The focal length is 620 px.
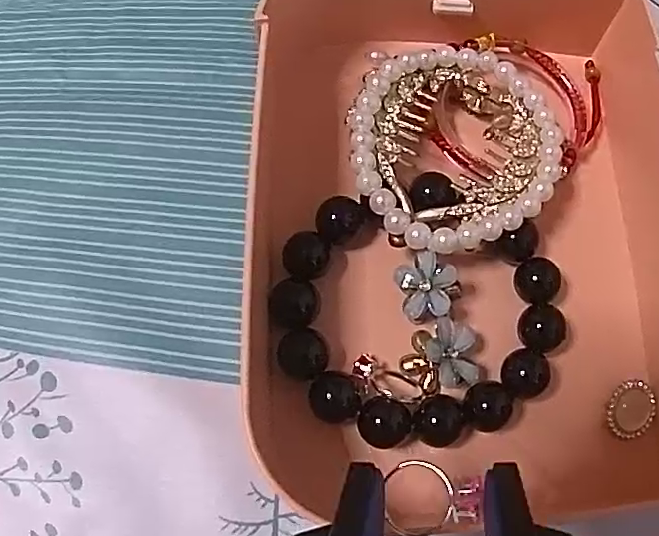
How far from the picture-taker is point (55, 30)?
8.78 inches

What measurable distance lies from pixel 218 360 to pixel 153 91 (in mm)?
102

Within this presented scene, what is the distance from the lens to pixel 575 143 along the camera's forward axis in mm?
192

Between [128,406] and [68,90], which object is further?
[68,90]

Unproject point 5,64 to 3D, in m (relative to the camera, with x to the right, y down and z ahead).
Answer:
(-0.135, -0.084, 0.217)

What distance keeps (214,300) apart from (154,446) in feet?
0.15

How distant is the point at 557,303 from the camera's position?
180mm

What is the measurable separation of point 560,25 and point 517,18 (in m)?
0.02

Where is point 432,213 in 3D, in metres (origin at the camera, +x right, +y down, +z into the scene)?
(0.029, -0.016, 0.174)

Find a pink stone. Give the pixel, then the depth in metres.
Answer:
[428, 500], 0.161 metres

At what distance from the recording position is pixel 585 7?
0.19 meters

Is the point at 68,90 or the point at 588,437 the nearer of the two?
the point at 588,437

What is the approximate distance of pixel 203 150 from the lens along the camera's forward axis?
0.20 metres

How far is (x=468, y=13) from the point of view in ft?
0.64

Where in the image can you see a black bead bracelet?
(293,300)

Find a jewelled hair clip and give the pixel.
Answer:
[502,156]

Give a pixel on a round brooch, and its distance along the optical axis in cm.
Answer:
(629, 410), 16.5 cm

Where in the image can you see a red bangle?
(577, 106)

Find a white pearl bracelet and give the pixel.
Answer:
(368, 156)

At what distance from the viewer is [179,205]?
0.638 ft

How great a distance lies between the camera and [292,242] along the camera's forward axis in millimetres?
177

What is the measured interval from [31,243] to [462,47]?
16.2 cm
